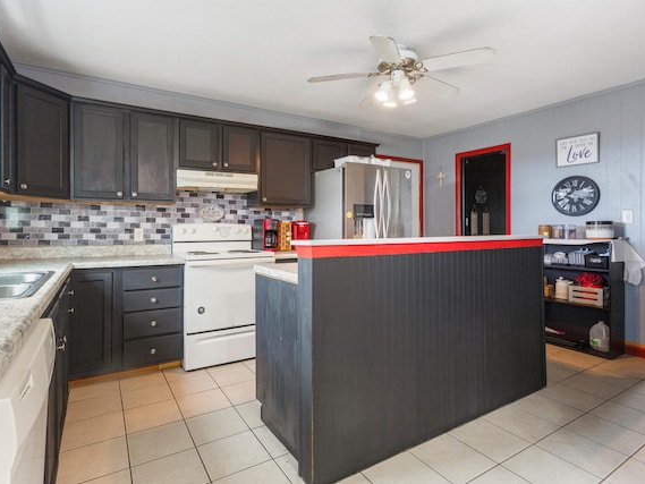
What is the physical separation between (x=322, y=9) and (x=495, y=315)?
2.16m

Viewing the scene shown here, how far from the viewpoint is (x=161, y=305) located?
2943 millimetres

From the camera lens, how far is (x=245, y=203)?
3934mm

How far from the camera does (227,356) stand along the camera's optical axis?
314cm

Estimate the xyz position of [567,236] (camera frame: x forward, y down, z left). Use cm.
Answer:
(366, -6, -243)

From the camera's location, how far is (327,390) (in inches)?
66.0

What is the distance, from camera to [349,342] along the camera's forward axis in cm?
174

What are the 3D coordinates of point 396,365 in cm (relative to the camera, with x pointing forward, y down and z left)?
(189, 64, -38)

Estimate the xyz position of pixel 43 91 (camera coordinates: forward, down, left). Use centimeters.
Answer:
(264, -108, 201)

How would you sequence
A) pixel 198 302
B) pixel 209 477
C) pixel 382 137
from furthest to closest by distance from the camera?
pixel 382 137 > pixel 198 302 > pixel 209 477

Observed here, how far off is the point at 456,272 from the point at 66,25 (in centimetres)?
289

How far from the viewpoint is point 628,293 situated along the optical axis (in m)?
3.40

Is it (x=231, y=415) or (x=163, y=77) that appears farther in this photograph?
(x=163, y=77)

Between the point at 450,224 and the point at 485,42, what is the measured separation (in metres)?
2.79

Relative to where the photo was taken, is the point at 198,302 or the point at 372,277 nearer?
the point at 372,277

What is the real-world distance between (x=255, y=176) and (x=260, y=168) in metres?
0.11

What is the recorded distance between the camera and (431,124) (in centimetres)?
462

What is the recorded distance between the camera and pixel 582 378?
285cm

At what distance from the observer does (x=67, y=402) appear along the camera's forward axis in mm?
2365

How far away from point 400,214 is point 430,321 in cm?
221

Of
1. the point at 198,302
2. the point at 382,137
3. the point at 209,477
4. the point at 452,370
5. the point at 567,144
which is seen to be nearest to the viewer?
the point at 209,477

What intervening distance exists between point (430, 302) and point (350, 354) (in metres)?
0.57

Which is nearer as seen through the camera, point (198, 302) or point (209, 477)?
point (209, 477)
